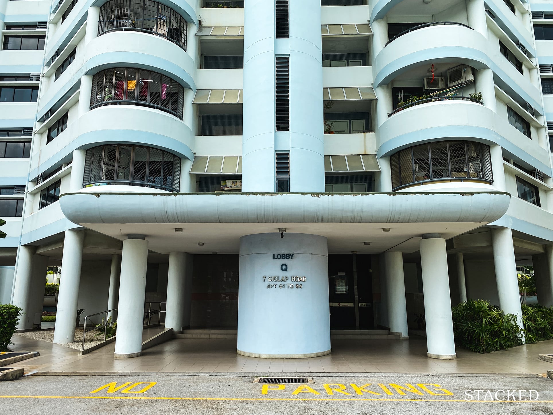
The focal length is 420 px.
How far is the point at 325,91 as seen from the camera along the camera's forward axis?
19875 mm

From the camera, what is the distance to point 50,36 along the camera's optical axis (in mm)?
25141

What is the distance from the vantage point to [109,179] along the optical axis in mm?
16453

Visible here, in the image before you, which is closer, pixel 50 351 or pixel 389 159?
pixel 50 351

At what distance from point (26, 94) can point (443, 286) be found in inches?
998

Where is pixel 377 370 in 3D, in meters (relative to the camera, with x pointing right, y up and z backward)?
(2.75, -4.41, -11.33)

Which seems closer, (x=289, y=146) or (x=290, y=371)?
(x=290, y=371)

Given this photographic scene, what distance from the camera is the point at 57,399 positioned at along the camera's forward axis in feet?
28.5

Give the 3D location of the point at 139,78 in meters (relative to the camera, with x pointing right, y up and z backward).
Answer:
(-5.82, 5.45, -17.72)

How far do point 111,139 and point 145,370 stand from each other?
30.4 feet

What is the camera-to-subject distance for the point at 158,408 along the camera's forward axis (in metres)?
7.95

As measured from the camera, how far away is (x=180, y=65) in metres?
18.9

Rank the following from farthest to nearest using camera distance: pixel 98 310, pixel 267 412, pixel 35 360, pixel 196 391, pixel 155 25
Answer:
pixel 98 310 > pixel 155 25 > pixel 35 360 > pixel 196 391 > pixel 267 412

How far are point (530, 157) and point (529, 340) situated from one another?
8.91 m

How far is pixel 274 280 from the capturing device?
13.1m

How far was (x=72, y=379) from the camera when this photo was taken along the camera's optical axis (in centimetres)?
1047

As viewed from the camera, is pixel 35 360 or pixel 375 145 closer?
pixel 35 360

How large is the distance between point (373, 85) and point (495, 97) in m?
5.40

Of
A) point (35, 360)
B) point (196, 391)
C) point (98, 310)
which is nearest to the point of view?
point (196, 391)

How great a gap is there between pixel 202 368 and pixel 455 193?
8.34m

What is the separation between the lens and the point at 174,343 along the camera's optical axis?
16938 mm

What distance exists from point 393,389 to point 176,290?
11982 mm

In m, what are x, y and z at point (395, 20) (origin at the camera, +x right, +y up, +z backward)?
(5.72, 9.03, -20.17)
